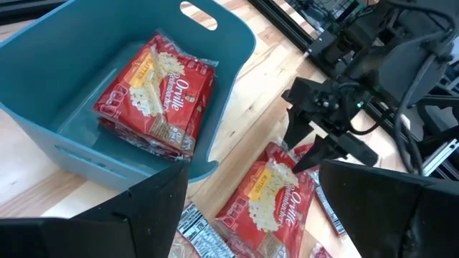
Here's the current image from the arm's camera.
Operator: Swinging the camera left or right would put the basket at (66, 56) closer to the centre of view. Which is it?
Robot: left
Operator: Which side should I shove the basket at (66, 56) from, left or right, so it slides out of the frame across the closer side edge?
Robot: right
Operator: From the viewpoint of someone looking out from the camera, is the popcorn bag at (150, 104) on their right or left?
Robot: left
